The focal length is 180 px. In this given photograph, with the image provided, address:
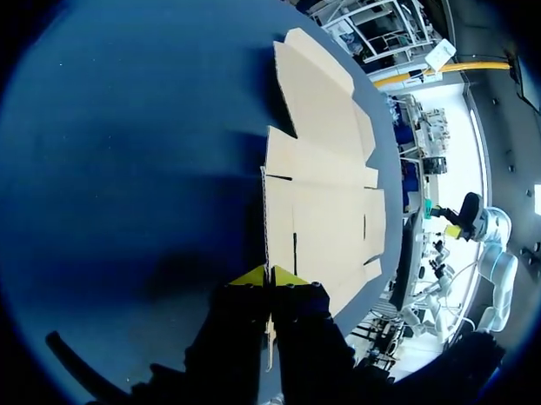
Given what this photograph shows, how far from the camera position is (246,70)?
14.1cm

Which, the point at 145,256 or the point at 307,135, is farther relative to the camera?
the point at 307,135

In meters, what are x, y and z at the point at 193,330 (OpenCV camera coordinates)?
(-0.057, 0.096, 0.104)

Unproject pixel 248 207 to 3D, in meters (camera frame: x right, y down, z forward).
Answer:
(-0.017, 0.004, 0.141)

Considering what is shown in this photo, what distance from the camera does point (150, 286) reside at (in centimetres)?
8.9

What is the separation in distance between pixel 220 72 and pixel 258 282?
16.1 centimetres

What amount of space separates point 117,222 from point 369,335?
2.596 m

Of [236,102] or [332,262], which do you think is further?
[332,262]

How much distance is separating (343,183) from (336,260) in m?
0.102

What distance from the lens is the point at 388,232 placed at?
0.412 meters

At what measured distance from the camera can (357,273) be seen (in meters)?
0.270

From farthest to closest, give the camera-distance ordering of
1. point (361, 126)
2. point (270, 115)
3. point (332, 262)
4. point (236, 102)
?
point (361, 126)
point (332, 262)
point (270, 115)
point (236, 102)

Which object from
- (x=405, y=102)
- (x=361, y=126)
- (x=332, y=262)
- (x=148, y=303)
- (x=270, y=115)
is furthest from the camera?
(x=405, y=102)

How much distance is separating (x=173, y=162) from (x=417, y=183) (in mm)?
4509

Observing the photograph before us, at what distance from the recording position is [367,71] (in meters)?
2.586

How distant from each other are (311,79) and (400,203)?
0.572 metres

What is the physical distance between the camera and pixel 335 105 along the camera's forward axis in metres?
0.232

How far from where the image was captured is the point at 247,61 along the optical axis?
0.142 meters

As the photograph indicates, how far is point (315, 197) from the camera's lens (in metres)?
0.187

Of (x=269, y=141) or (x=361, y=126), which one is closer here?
(x=269, y=141)

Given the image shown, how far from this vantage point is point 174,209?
0.343 feet

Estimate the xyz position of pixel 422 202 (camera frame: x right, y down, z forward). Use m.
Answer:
(3.307, 0.007, 2.995)

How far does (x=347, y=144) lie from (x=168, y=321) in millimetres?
292
